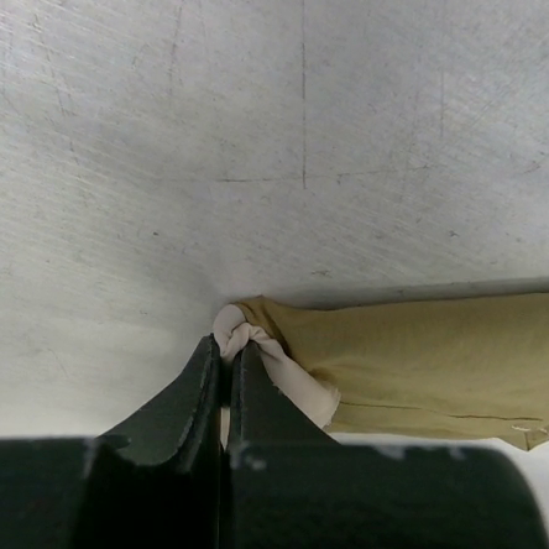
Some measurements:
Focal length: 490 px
Lining my fingers up with the tan cloth at (526, 369) takes a sideways move of 92 mm to the right.
